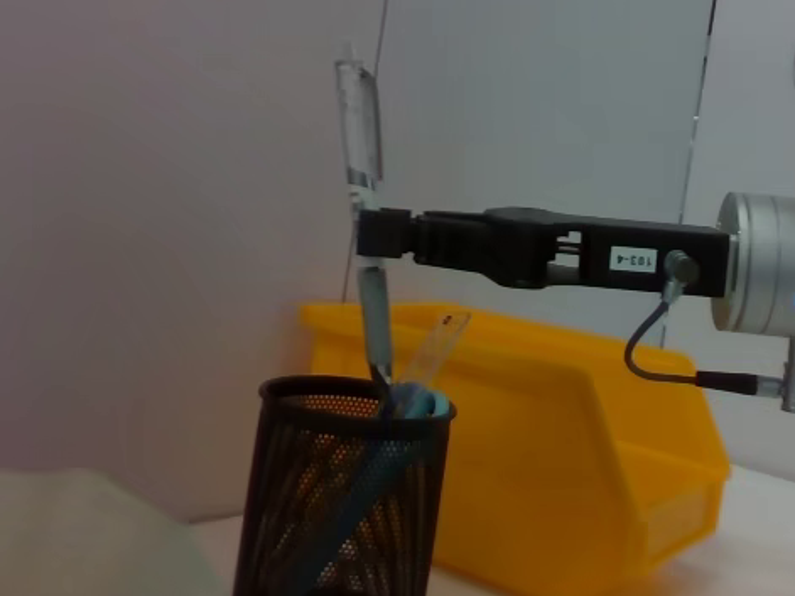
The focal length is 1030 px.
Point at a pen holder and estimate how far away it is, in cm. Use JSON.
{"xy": [346, 478], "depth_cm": 39.8}
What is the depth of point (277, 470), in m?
0.404
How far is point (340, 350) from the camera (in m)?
0.574
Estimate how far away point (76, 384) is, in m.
0.494
